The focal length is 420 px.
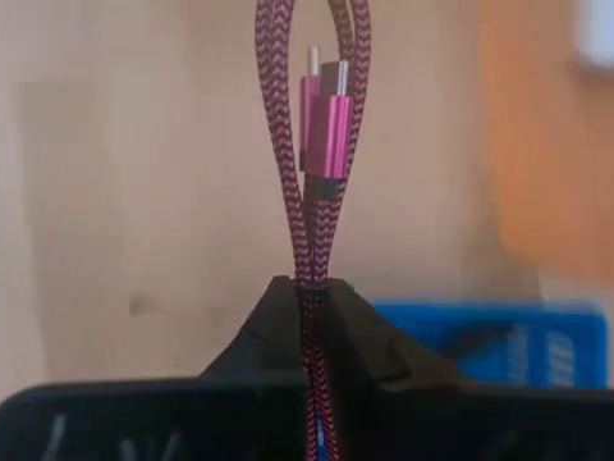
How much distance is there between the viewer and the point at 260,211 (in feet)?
0.732

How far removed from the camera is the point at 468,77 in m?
0.244

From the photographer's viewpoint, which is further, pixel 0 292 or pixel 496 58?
pixel 496 58

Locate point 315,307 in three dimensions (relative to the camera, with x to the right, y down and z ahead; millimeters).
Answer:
(2, 16, 89)

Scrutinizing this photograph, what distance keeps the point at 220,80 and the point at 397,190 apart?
0.373 feet

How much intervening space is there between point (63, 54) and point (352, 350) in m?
0.220

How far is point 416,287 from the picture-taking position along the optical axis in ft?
0.785

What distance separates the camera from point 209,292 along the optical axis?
21.8 centimetres

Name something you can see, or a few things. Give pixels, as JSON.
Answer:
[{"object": "dark red looped cord", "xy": [310, 192]}]

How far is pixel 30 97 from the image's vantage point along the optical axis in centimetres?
20.1

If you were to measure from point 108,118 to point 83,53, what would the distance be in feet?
0.119

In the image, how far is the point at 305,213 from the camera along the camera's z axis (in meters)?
0.093

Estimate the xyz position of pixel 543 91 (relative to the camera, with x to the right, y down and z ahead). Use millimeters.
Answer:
(136, -81, 252)

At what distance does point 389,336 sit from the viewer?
0.074 m

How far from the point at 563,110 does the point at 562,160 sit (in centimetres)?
2.9

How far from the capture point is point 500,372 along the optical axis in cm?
24.5

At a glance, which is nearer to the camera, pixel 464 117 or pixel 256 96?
pixel 256 96
